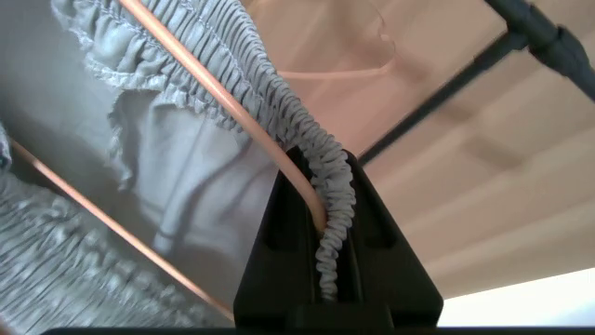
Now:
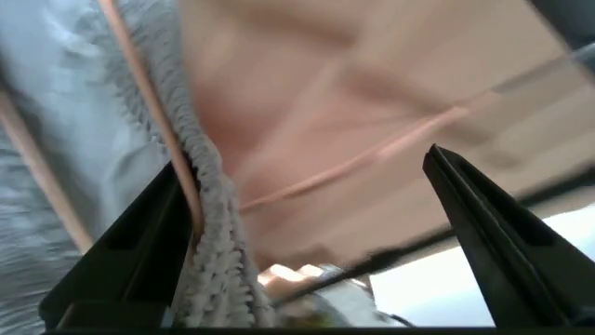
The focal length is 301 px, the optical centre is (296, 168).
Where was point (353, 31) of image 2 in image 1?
out of view
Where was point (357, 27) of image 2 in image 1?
out of view
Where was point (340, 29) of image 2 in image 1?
out of view
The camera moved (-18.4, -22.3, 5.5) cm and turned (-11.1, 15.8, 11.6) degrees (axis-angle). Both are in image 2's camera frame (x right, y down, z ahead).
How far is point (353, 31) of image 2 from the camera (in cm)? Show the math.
Same point in image 1: out of view, so can't triangulate
Estimated depth ≈ 32.1 cm
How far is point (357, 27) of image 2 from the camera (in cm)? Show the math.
Same point in image 1: out of view, so can't triangulate
Estimated depth ≈ 31.7 cm
